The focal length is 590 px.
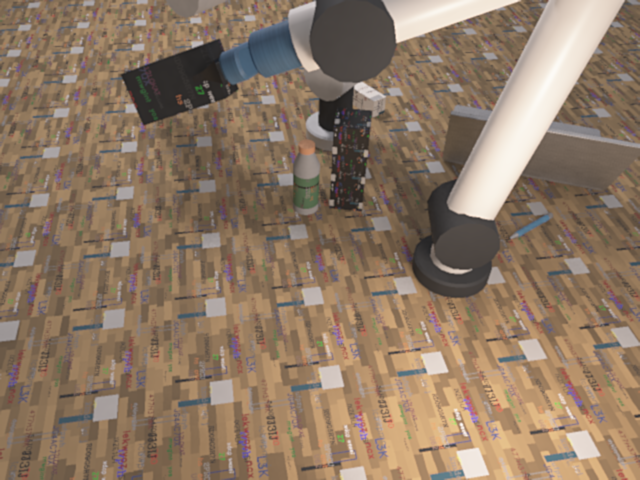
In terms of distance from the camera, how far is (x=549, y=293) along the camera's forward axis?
1.029 metres

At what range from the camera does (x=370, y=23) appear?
68.6 cm

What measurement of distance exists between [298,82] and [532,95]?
856 millimetres

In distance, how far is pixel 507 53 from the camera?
170.0 cm

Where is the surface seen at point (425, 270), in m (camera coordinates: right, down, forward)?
(0.180, 0.052, 1.011)

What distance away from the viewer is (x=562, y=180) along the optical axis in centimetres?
124.9

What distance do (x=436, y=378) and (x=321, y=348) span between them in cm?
18.1

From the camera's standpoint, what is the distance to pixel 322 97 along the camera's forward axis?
1.244 meters

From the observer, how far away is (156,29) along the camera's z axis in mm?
1738

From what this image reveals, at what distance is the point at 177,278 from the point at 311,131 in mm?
477

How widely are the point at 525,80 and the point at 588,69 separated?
1021 mm

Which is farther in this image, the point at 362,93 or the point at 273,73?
the point at 362,93

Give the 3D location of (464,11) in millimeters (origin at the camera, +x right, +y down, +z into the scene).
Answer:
(170, -269, 698)

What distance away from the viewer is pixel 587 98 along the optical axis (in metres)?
1.527

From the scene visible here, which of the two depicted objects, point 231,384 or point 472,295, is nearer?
point 231,384

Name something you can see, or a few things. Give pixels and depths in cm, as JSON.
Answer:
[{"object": "box", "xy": [176, 84], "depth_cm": 78.9}, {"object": "marker", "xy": [531, 226], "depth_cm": 114.0}]

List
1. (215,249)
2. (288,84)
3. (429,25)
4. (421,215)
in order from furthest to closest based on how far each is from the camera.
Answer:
(288,84)
(421,215)
(215,249)
(429,25)

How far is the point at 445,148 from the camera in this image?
124.6cm
